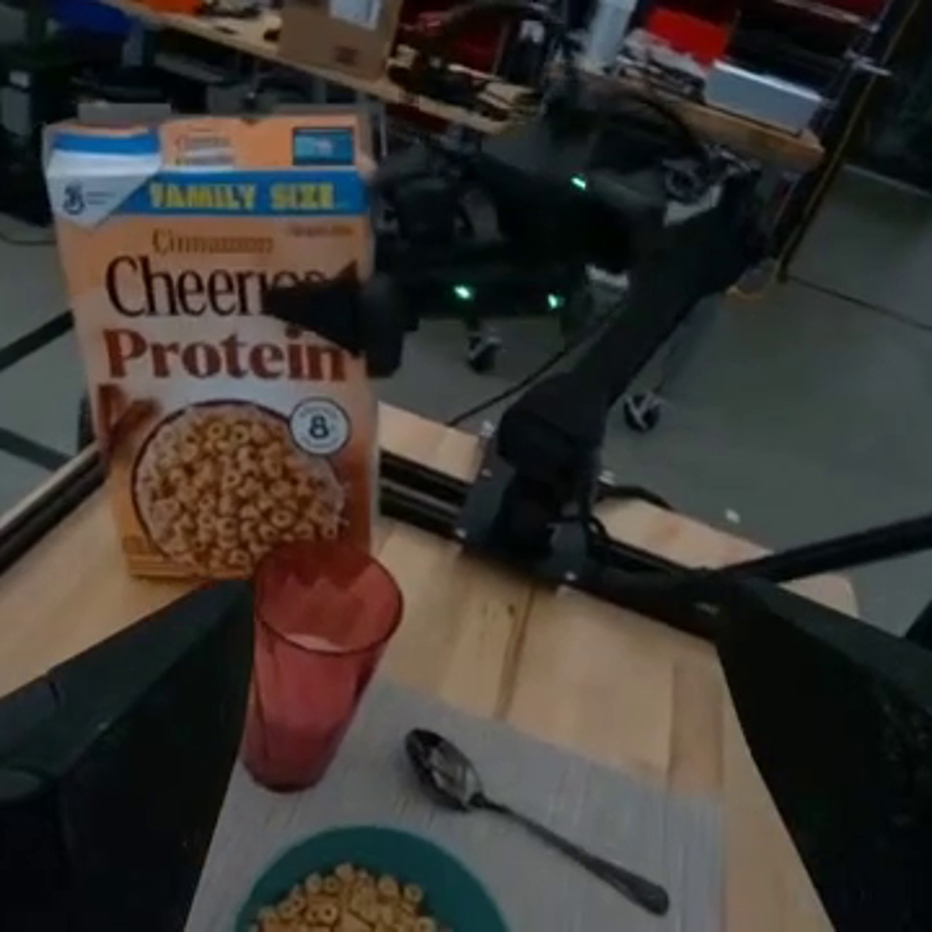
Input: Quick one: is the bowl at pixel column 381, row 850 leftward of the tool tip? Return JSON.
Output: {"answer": true}
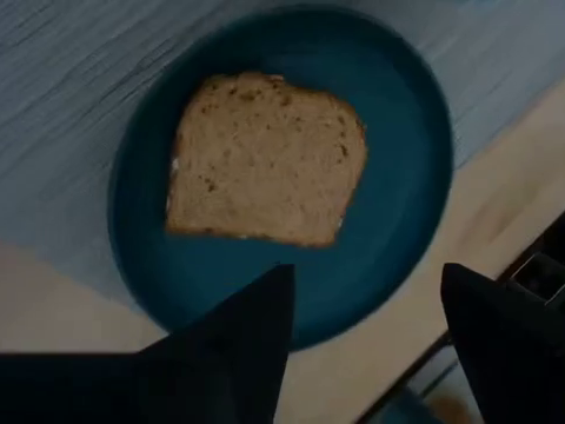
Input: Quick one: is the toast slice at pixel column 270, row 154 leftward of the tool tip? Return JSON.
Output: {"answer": true}
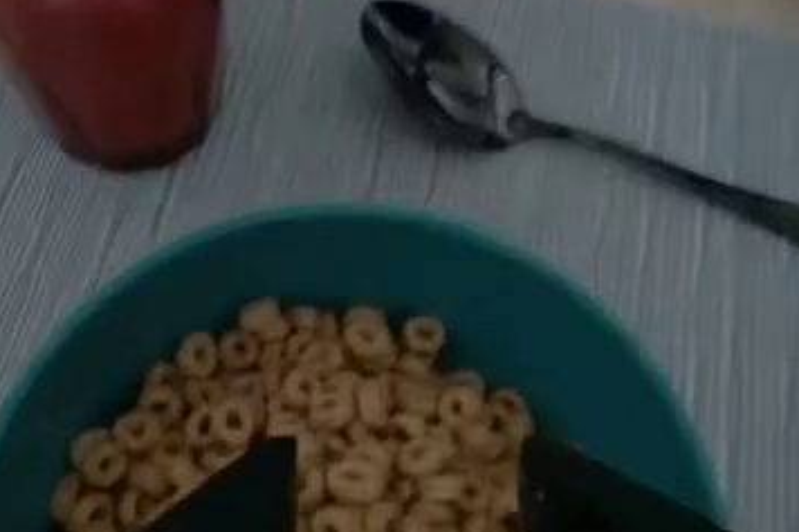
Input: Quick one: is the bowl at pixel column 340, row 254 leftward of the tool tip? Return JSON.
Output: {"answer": true}
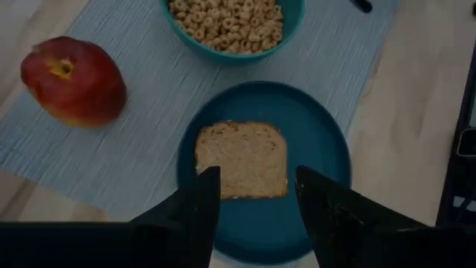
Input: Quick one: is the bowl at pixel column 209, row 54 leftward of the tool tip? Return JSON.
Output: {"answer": true}
